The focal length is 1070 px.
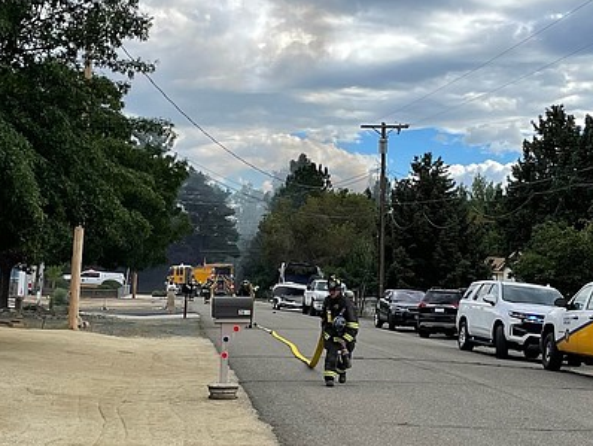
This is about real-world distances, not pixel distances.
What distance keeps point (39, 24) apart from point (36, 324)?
17195 mm

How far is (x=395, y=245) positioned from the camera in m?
59.8

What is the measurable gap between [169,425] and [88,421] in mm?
1107

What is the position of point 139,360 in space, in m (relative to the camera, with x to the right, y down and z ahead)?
(-3.37, 2.94, 23.06)

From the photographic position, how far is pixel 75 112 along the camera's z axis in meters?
23.2

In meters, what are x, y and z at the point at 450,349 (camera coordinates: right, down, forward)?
(4.08, 3.35, 28.36)

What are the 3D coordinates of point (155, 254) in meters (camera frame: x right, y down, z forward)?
(-8.86, 1.97, 67.48)

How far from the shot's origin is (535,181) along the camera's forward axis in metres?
58.6

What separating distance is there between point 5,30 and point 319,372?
29.7 feet

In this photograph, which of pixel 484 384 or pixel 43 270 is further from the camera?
pixel 43 270

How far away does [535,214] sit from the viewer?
57631 millimetres

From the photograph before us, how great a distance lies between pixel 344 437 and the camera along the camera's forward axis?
37.0 feet

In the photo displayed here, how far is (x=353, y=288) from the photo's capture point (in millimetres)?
71312

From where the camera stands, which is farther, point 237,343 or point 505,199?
point 505,199

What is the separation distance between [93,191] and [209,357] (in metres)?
4.69

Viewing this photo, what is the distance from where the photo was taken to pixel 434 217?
58.0 meters

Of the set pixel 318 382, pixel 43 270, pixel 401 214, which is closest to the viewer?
pixel 318 382

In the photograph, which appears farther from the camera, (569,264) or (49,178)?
(569,264)

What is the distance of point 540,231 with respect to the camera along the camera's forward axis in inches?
1714

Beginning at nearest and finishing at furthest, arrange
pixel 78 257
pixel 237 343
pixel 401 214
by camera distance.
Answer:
1. pixel 237 343
2. pixel 78 257
3. pixel 401 214

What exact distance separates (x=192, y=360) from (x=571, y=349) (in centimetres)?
818

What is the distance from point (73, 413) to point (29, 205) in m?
7.64

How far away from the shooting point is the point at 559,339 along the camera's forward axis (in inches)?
825
